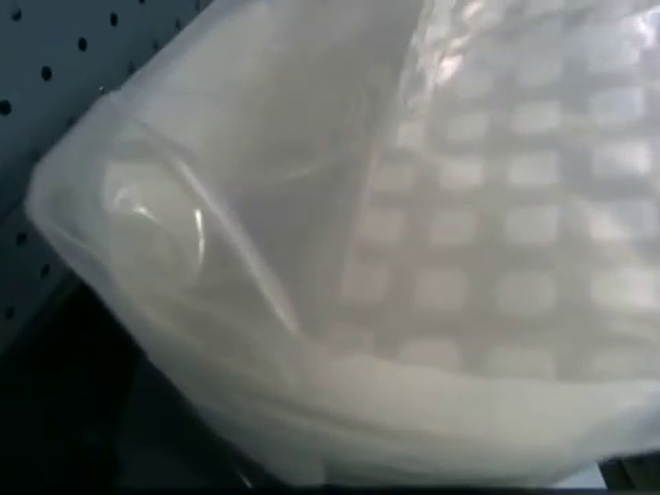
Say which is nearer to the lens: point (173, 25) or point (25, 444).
point (25, 444)

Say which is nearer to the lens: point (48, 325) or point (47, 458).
point (47, 458)

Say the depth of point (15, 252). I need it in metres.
0.194

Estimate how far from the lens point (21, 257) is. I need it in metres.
0.197

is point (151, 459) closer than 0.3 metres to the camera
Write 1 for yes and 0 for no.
1

